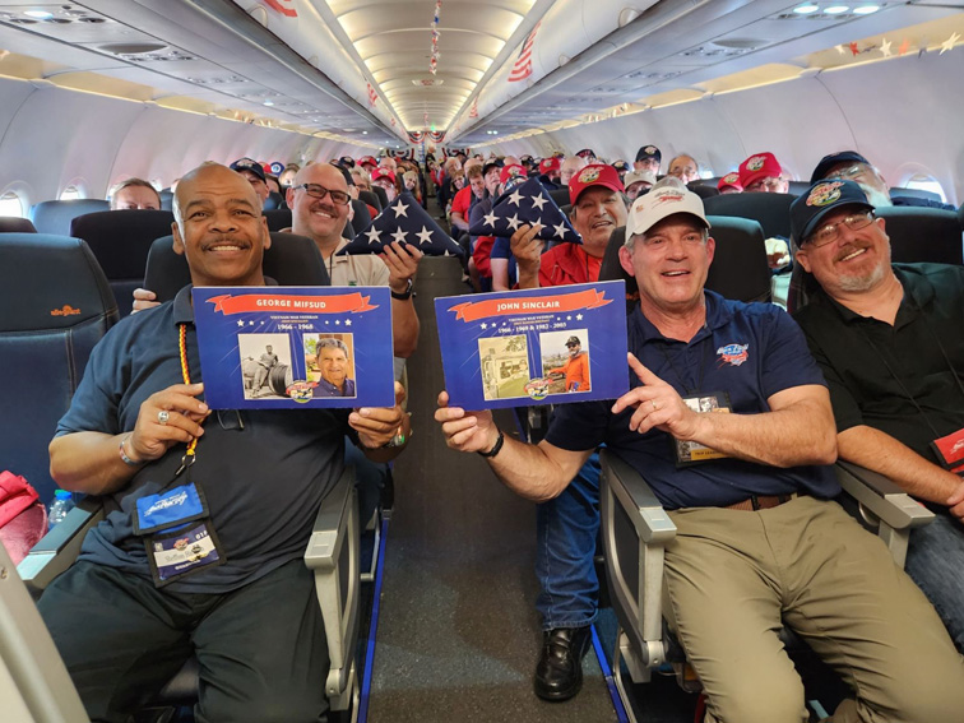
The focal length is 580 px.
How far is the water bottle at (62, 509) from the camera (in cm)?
215.4
